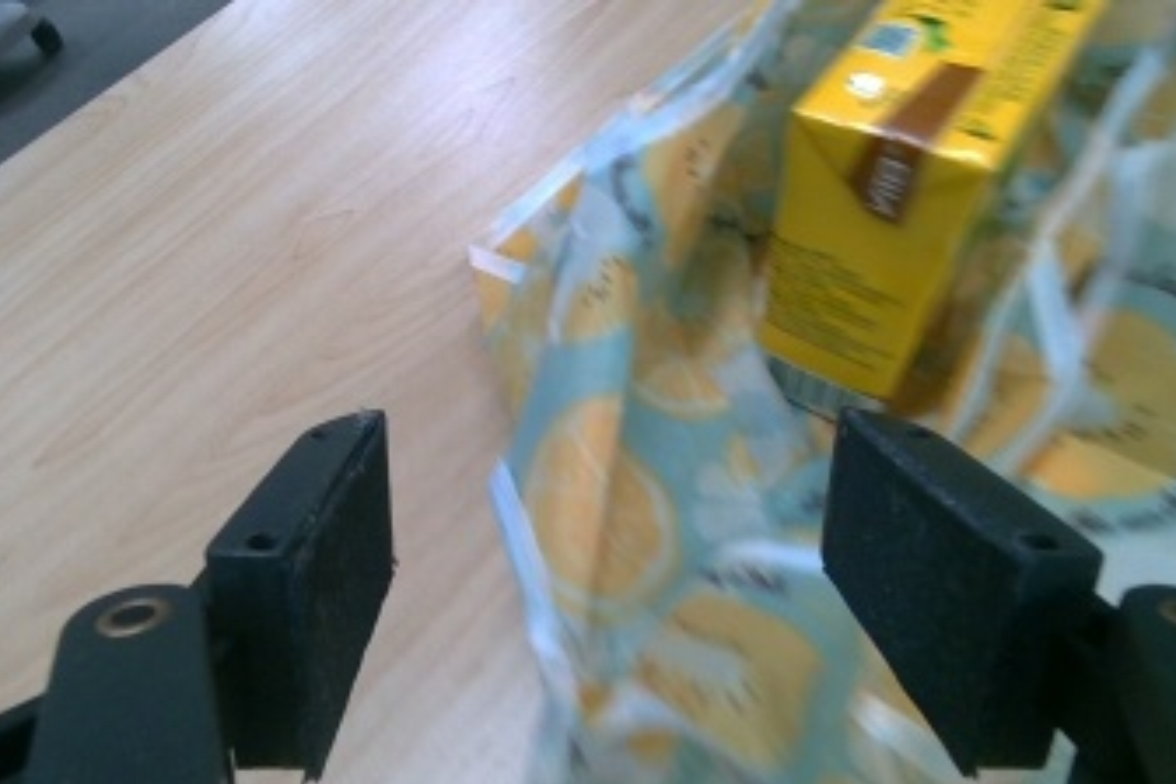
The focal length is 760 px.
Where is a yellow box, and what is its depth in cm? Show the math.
Pixel: (918, 113)
Endpoints: (798, 103), (989, 205)
Apparent size = √((989 − 798)² + (205 − 103)²) = 217 px
Real size ≈ 4.2 cm
Distance = focal length × real size / apparent size = 760 × 4.2 / 217 = 14.7 cm
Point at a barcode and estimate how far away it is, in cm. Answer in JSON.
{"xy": [890, 40], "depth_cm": 15.8}
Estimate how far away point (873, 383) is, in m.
0.20
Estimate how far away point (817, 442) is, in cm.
22.5
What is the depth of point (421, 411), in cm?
26.6
